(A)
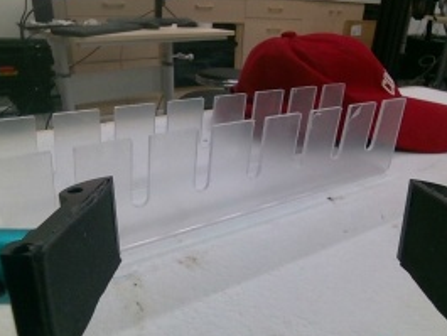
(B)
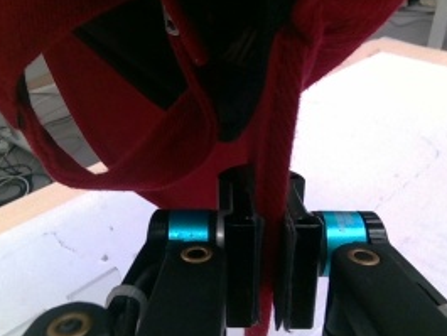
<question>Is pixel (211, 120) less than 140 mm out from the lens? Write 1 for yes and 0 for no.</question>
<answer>1</answer>
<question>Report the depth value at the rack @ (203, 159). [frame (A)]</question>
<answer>228 mm.</answer>
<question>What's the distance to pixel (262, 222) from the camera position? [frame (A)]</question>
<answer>248 mm.</answer>
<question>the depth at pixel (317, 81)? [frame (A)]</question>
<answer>359 mm.</answer>
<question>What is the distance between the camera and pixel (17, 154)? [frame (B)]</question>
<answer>1675 mm.</answer>
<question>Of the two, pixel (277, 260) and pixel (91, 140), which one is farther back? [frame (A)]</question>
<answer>Pixel (91, 140).</answer>
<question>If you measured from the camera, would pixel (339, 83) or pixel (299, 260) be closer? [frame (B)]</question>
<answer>Pixel (299, 260).</answer>
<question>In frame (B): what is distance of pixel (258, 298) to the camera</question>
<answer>86 mm.</answer>
